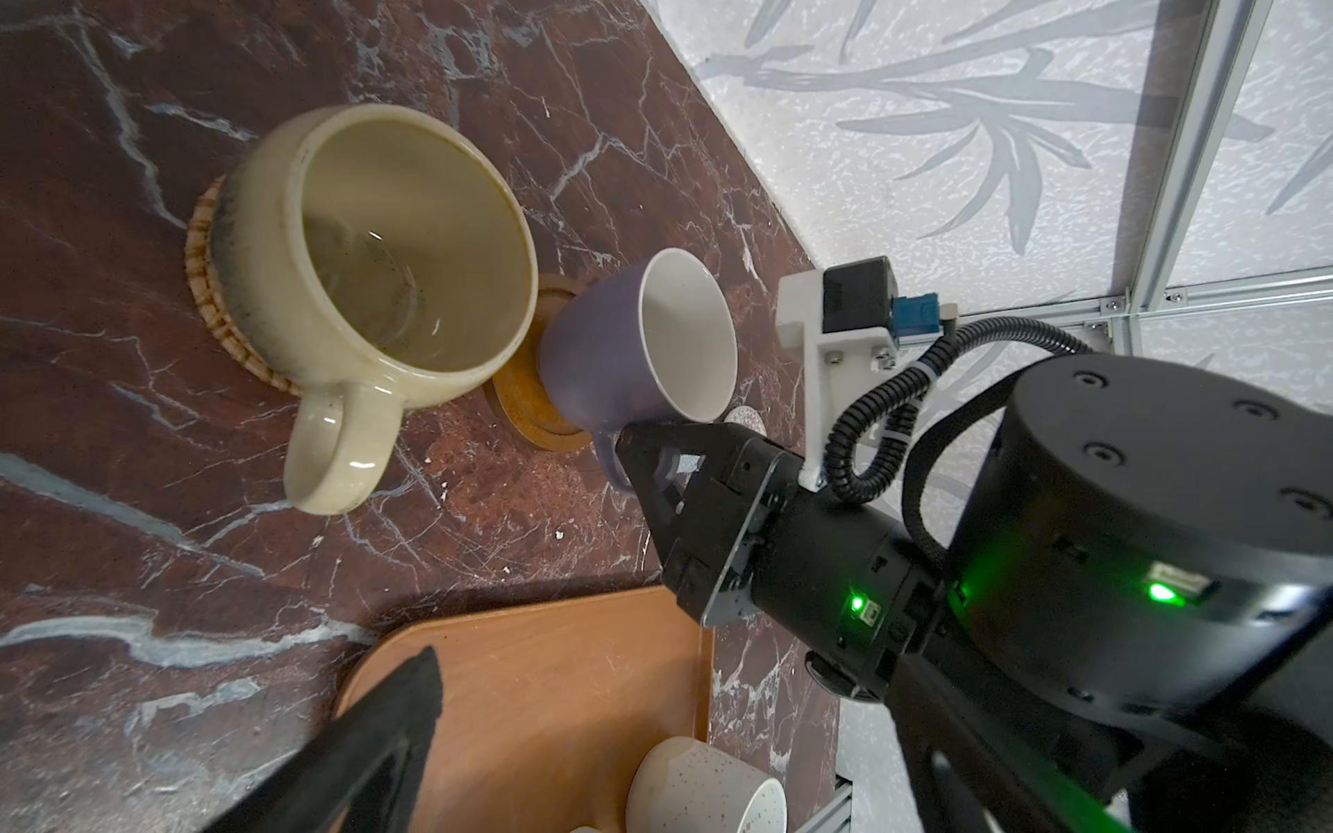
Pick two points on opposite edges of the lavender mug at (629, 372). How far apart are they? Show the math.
Actual size ≈ 11.5 cm
Endpoints: (566, 420), (725, 301)
Apparent size = √((725 − 566)² + (420 − 301)²) = 199 px
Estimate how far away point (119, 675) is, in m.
0.165
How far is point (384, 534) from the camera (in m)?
0.233
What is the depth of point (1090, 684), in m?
0.102
